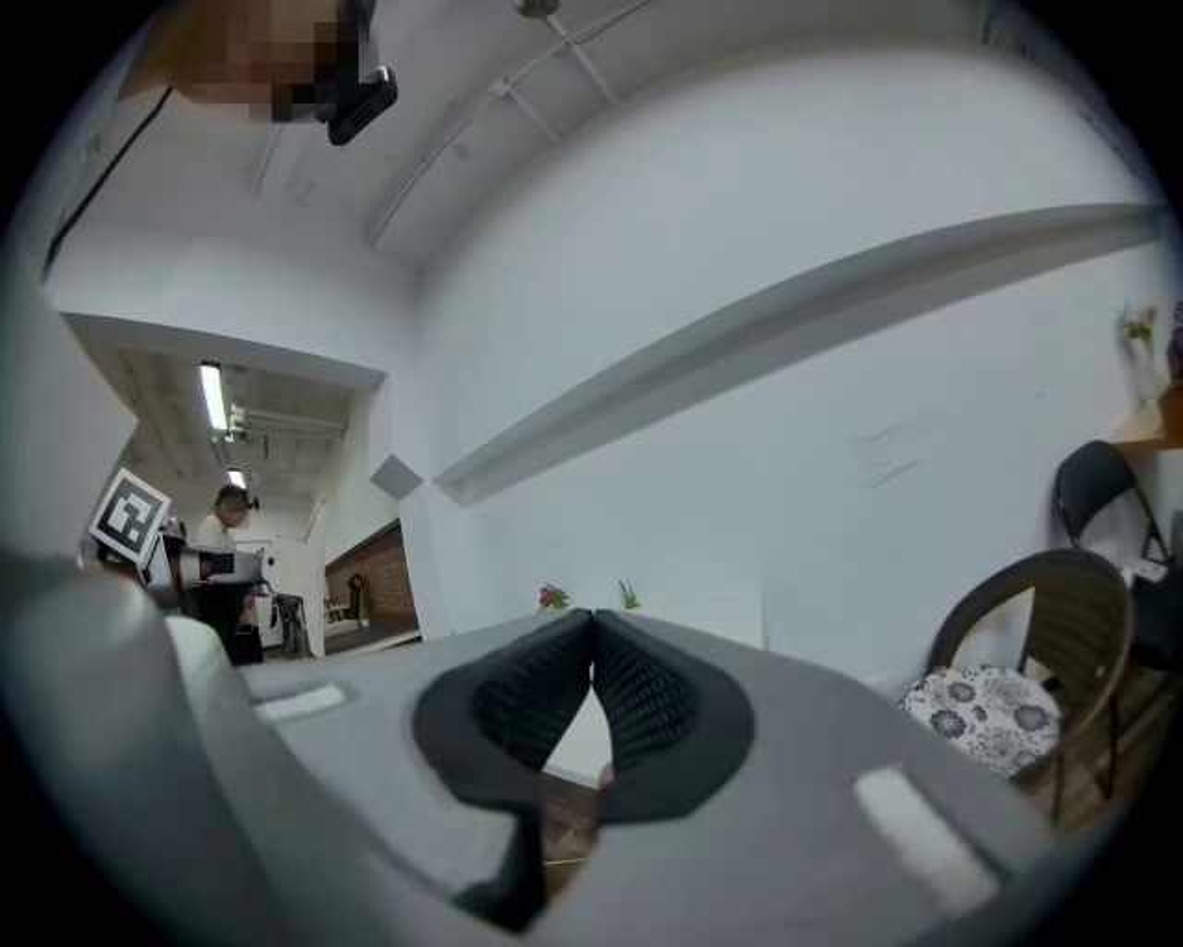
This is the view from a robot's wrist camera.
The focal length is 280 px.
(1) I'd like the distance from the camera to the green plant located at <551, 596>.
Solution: The distance between the lens and the green plant located at <551, 596> is 35.8 in.
